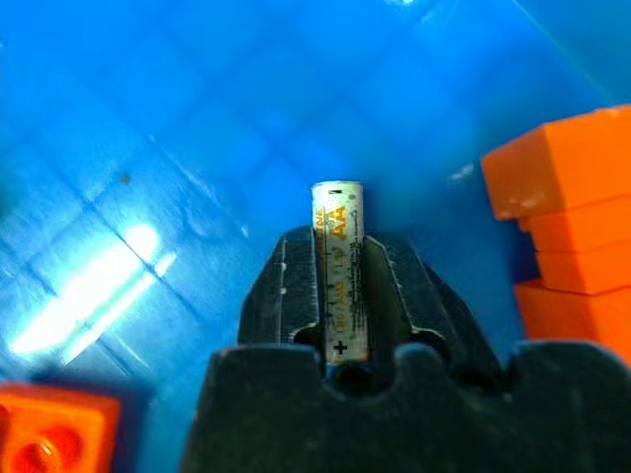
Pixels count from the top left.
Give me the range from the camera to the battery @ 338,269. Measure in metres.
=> 0.109 metres
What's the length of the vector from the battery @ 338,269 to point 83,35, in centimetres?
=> 10.3 centimetres
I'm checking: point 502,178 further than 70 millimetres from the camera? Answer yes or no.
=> Yes
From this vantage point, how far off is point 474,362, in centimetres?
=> 6.3 centimetres
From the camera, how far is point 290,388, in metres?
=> 0.053 metres
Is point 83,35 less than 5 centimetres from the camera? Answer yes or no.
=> No
